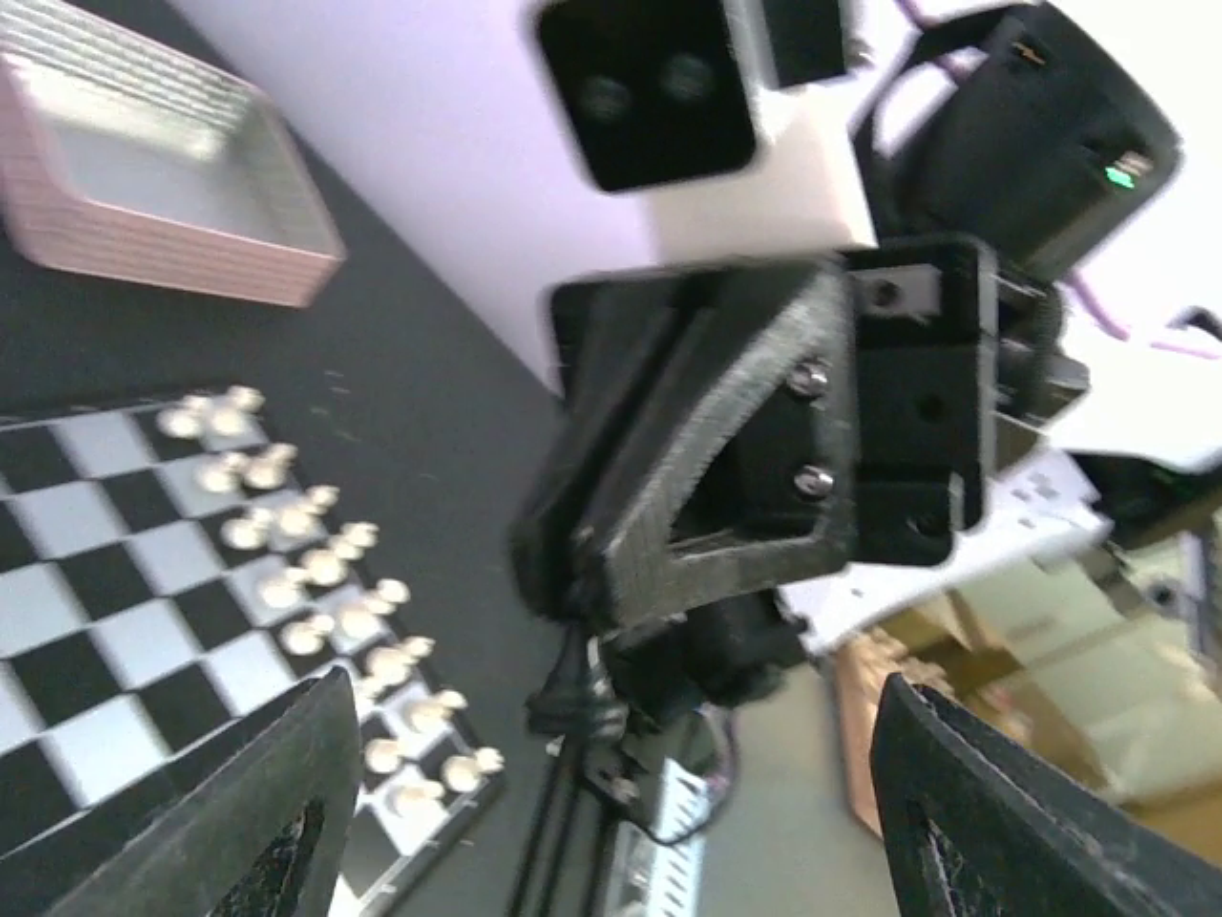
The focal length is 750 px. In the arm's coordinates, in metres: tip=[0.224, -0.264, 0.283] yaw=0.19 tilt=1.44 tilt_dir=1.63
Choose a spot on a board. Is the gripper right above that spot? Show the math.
Board: pixel (142, 639)
Going straight down, the gripper lands: below the image
Offset right in the image ≈ -0.032 m
Offset up in the image ≈ 0.146 m
Image right, in the arm's axes = (cos(yaw), sin(yaw)) = (cos(0.19), sin(0.19)) = (0.982, 0.189)
Image up, in the arm's axes = (-sin(yaw), cos(yaw)) = (-0.189, 0.982)
Move = offset right × image right + offset up × image up = -0.032 × (0.982, 0.189) + 0.146 × (-0.189, 0.982) = (-0.059, 0.137) m
Goal = tip + move = (0.224, -0.264) + (-0.059, 0.137) = (0.165, -0.127) m
Length of the move = √((-0.059)² + 0.137²) = 0.149 m
Lined up (within 0.02 m)? 0.149 ≥ 0.02, so no
